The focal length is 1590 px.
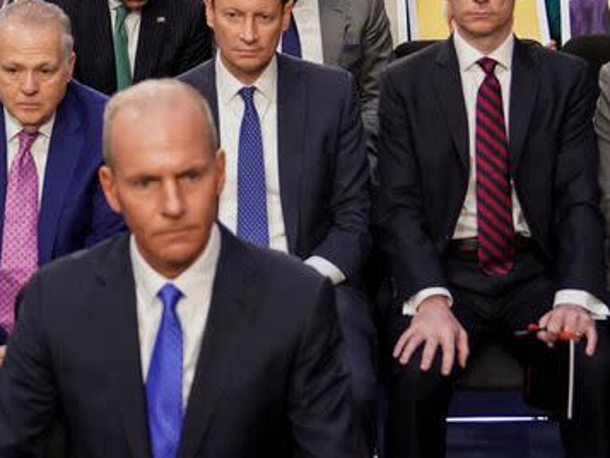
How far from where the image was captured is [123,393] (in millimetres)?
2686

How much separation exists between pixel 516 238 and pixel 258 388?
166cm

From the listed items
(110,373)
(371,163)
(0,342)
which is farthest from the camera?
(371,163)

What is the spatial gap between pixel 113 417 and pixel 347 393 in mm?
405

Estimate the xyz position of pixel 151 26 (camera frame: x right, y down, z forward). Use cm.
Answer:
(-48, -64, 499)

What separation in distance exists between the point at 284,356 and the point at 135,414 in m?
0.27

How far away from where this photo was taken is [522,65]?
4.19 m

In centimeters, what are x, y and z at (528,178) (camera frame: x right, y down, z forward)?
(57, -13, 416)

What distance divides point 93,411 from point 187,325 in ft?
0.72

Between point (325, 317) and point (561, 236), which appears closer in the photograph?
point (325, 317)

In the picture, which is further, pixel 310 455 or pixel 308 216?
pixel 308 216

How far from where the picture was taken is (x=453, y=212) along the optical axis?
4177 mm

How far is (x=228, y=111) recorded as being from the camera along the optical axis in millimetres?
4195

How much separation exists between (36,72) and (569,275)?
1.42 meters

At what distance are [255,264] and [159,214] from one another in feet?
0.75

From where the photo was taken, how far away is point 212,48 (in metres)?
5.08

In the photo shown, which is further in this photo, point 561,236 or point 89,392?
point 561,236

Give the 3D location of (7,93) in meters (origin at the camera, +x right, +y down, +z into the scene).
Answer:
(-0.75, -0.34, 3.96)

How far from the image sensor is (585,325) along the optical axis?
389cm

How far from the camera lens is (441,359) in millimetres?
3882

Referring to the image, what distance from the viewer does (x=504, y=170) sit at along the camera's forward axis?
4148 millimetres

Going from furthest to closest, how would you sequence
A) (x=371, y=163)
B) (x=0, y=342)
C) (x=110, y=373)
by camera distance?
(x=371, y=163) > (x=0, y=342) > (x=110, y=373)

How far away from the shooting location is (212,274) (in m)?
2.74
